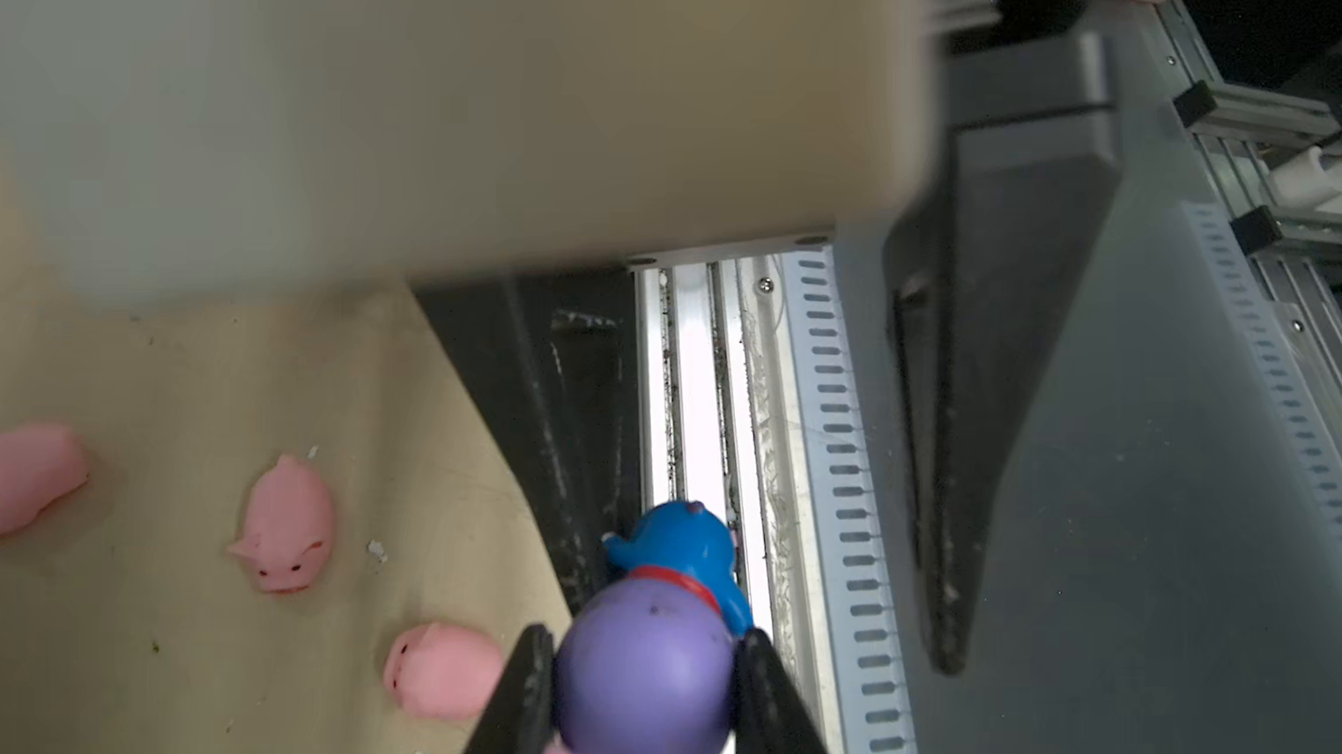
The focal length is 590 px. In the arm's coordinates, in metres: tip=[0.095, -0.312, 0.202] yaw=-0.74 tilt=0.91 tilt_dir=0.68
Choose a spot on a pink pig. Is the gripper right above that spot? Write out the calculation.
Pink pig: pixel (285, 542)
Where the gripper would land: (655, 665)
Offset right in the picture ≈ -0.114 m
Offset up in the picture ≈ 0.031 m
Picture right, in the arm's axes = (cos(yaw), sin(yaw)) = (cos(-0.74), sin(-0.74)) = (0.738, -0.674)
Picture up, in the arm's axes = (-sin(yaw), cos(yaw)) = (0.674, 0.738)
Move = offset right * picture right + offset up * picture up = -0.114 * (0.738, -0.674) + 0.031 * (0.674, 0.738) = (-0.063, 0.100) m
Target = tip + move = (0.095, -0.312) + (-0.063, 0.100) = (0.032, -0.212) m
Distance to move = sqrt((-0.063)^2 + 0.100^2) = 0.118 m
Lined up (within 0.02 m)? 0.118 >= 0.02, so no
